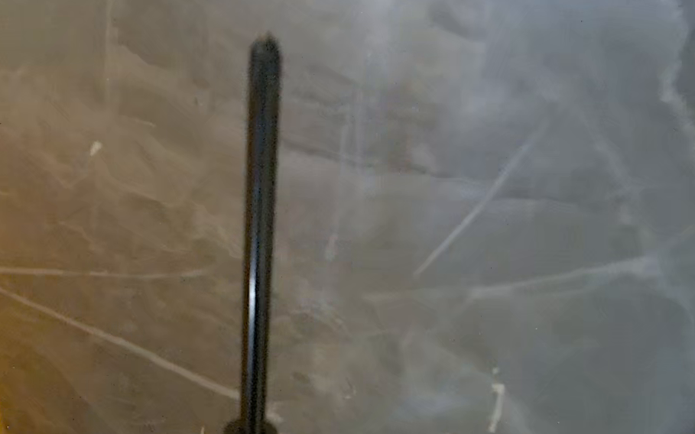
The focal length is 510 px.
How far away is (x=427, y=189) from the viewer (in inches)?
3.96

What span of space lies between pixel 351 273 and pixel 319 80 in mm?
34

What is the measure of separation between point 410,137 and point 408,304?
0.028 m

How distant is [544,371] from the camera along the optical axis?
9.9 cm

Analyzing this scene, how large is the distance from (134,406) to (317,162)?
65 millimetres

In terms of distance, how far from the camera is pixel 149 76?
105mm

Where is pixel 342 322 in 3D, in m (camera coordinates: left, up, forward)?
(0.001, -0.020, 0.102)

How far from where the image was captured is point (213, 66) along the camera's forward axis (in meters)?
0.104

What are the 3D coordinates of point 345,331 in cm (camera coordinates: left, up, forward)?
(0.1, -2.1, 10.2)

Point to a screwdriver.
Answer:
(258, 231)

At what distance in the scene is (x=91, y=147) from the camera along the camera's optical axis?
0.351 feet

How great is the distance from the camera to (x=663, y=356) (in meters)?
0.098

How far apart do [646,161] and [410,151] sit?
3.6cm

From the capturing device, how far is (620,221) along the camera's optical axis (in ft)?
0.322

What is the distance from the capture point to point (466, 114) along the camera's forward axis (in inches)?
3.94
